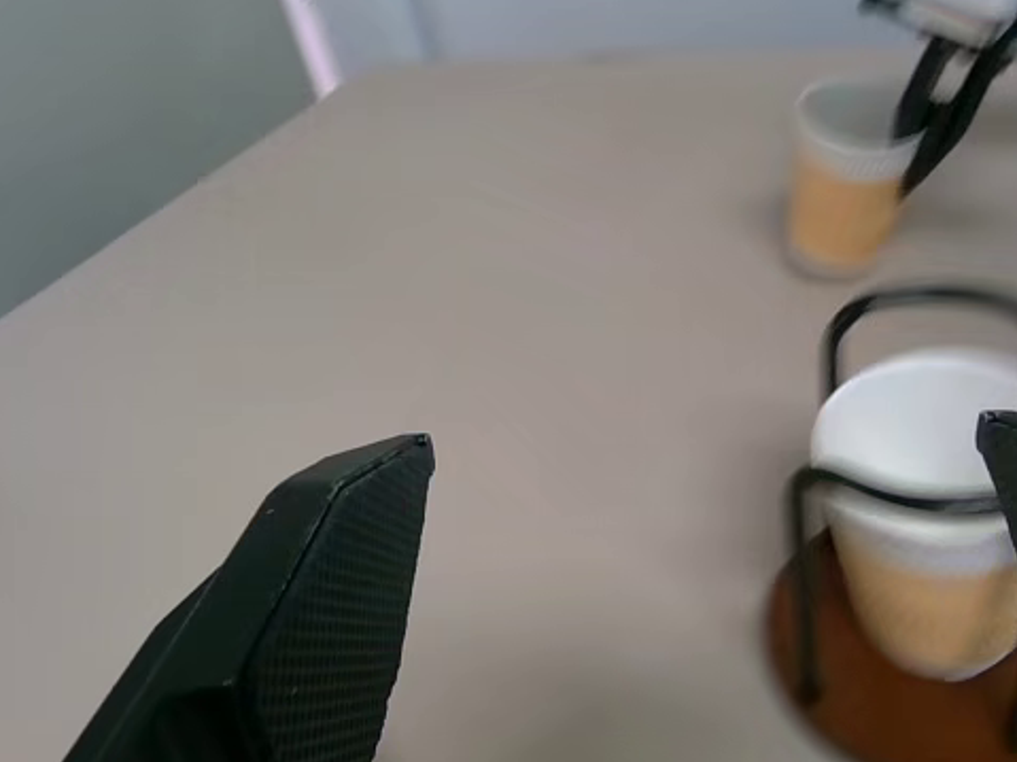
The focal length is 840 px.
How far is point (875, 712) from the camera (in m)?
0.261
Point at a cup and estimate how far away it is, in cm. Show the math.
Position in the image: (852, 164)
Endpoints: (794, 175), (900, 183)
Apparent span = √((900 - 794)² + (183 - 175)²) = 106 px
True span ≈ 5.0 cm
Distance from the camera = focal length × true span / apparent span = 840 × 5.0 / 106 = 39.6 cm
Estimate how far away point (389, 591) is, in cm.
8.7
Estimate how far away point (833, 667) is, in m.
0.276
